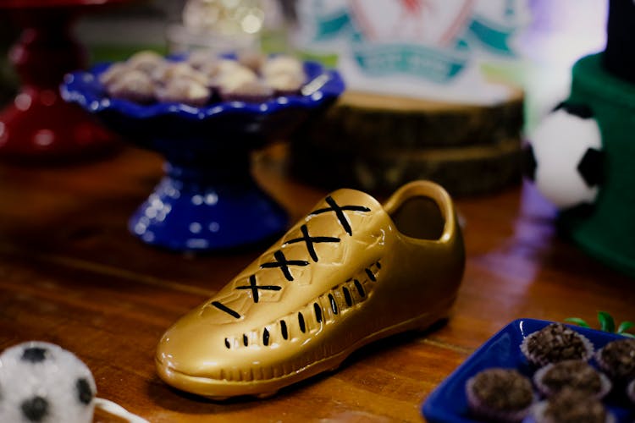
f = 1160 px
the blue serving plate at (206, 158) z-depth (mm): 780
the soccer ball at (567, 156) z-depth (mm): 773
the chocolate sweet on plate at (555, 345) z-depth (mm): 594
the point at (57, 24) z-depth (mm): 964
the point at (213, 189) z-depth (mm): 797
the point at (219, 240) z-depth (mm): 789
